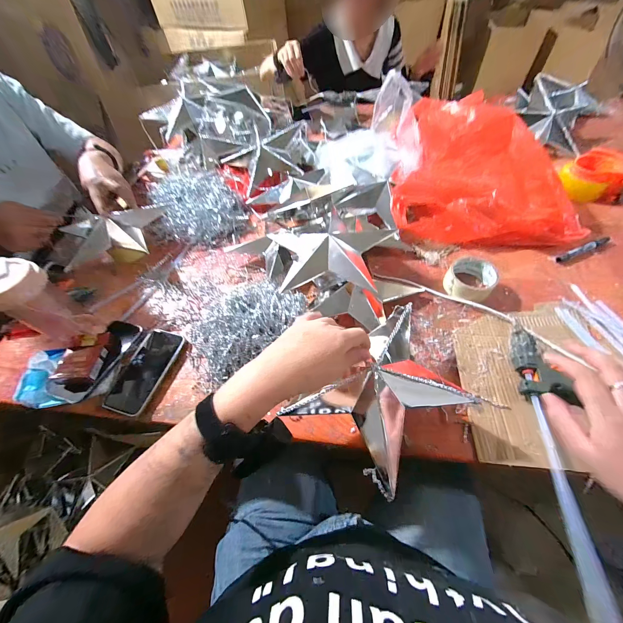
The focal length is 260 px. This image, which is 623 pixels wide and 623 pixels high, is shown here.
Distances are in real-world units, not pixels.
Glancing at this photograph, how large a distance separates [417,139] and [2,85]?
110.3 centimetres

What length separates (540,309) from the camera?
490 millimetres

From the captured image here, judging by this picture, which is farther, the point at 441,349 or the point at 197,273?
the point at 197,273

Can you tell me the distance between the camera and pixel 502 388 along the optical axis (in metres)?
0.41

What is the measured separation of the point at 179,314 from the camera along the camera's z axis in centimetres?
56.5

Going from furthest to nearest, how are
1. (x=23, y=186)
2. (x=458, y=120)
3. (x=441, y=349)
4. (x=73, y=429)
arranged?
(x=73, y=429), (x=23, y=186), (x=458, y=120), (x=441, y=349)

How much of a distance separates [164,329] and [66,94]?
184.0cm

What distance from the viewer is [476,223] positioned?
0.56 meters

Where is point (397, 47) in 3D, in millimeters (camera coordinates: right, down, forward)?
(347, -1068, 1071)

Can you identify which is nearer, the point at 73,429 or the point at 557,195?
the point at 557,195

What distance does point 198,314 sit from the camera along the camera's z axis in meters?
0.56

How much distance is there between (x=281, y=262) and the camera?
57.2 cm

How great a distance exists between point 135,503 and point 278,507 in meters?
0.31

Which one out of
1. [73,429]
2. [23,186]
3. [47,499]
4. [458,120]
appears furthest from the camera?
[73,429]

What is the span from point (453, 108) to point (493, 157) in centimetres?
15.3

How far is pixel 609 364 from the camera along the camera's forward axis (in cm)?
26.8

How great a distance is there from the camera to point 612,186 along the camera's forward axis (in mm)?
630

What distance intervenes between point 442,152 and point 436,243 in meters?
0.23

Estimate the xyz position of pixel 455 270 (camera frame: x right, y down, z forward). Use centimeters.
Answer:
(30.5, -8.7, 56.1)

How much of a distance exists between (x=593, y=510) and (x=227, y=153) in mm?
1054

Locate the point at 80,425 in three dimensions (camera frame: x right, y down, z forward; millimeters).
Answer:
(-1007, 498, 1153)

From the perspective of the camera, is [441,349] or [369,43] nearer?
[441,349]

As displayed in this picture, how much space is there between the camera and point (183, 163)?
2.584 feet
